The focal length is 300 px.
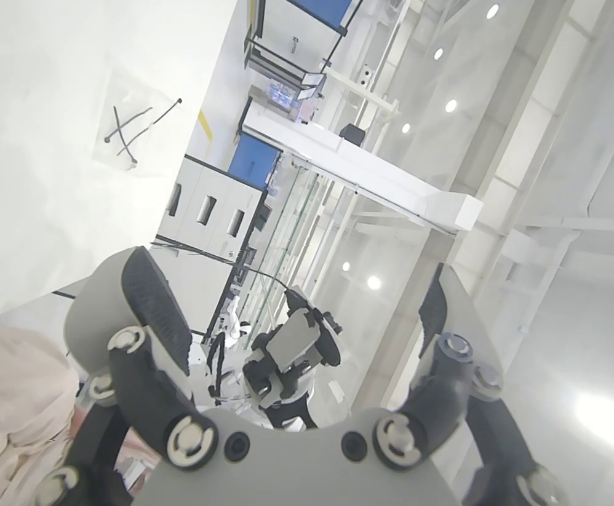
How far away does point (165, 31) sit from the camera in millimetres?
327

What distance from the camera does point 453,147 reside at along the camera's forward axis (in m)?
4.064

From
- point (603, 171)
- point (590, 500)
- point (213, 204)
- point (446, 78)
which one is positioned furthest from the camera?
point (446, 78)

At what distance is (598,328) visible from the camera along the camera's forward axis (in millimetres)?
2809

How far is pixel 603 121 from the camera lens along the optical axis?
305.3cm

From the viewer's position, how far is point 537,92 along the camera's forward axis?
11.084 feet

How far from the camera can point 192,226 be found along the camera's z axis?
1048mm

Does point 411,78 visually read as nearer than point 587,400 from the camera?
No

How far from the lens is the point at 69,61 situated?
0.672ft

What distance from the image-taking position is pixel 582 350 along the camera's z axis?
2877 mm

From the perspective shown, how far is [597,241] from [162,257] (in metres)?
4.068

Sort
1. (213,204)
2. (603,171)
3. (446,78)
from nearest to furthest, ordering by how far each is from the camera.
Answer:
1. (213,204)
2. (603,171)
3. (446,78)

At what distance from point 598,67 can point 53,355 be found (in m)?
5.280

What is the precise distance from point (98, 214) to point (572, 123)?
187.16 inches

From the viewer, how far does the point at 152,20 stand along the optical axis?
29.3 cm

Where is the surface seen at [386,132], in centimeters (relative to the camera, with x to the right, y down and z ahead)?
(145.4, -220.5, 507.2)

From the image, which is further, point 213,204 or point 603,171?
point 603,171

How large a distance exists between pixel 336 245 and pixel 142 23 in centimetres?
516.4

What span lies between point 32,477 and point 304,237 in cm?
499.8

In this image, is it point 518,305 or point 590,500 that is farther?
point 518,305

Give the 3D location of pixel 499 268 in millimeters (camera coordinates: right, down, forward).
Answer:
(2474, 192, 3664)

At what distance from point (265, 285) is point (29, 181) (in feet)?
17.558

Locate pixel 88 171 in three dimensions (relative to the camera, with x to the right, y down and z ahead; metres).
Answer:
(-0.235, -0.087, 0.285)
